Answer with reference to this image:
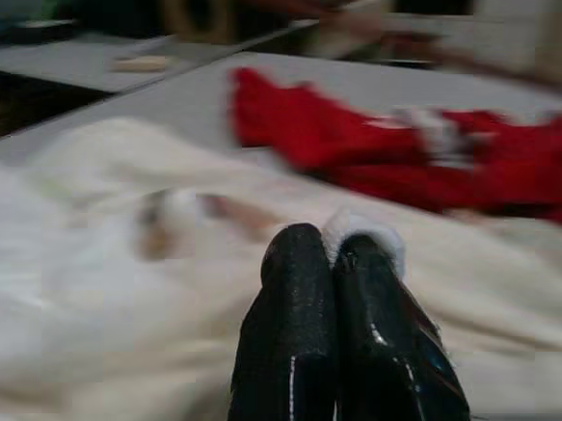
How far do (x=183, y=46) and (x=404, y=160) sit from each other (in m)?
0.705

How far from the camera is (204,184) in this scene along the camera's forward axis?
13.04 inches

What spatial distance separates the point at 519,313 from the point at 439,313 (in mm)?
41

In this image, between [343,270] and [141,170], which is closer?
[343,270]

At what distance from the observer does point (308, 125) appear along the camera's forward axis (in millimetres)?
410

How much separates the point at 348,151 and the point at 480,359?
187mm

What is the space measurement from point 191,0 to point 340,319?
38.08 inches

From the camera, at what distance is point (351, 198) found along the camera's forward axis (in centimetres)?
28.5

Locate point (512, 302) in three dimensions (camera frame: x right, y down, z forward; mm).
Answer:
(125, 50, 207)

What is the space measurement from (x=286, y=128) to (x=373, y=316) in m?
0.370

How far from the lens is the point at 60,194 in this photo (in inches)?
13.97

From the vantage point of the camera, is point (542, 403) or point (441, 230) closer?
point (542, 403)

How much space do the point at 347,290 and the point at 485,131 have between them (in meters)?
0.286

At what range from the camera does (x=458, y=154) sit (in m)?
0.297

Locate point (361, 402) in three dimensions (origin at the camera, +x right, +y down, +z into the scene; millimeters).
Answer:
(13, 30, 60)

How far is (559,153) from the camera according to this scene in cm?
26.4

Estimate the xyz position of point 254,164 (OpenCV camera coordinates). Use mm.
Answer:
(-27, -47, 402)

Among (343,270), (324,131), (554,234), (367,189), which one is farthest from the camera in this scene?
(324,131)

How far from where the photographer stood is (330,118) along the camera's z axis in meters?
0.406

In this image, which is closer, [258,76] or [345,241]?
[345,241]

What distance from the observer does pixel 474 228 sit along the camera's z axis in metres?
0.239

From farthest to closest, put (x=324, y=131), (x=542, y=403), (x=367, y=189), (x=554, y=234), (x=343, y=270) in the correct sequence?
(x=324, y=131) → (x=367, y=189) → (x=554, y=234) → (x=542, y=403) → (x=343, y=270)

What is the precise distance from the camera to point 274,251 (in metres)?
0.080
